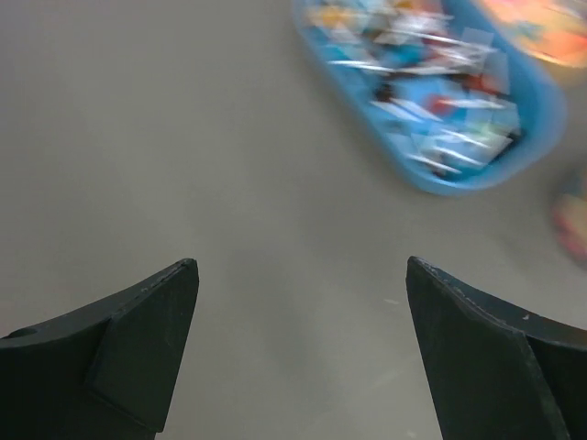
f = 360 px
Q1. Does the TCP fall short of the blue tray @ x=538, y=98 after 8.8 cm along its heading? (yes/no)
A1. yes

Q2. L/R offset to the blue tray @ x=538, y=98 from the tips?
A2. Around 153 mm to the right.

